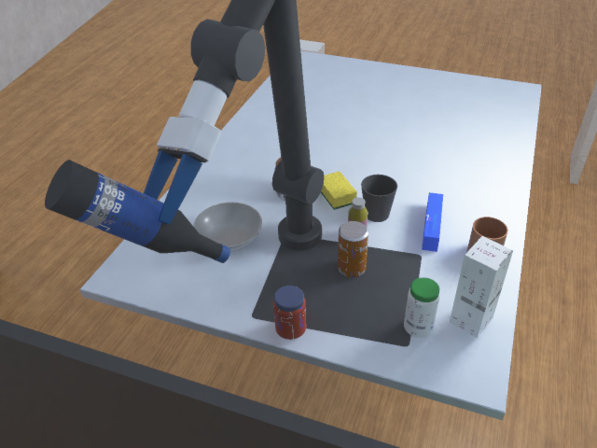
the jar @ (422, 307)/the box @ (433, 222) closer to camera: jar
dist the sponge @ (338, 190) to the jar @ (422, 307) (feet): 1.6
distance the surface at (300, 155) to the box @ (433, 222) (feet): 1.3
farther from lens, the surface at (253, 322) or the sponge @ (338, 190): sponge @ (338, 190)
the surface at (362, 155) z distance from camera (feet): 5.5
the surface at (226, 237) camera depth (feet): 4.7
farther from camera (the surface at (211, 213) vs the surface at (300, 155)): surface at (211, 213)
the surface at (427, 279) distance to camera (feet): 3.7
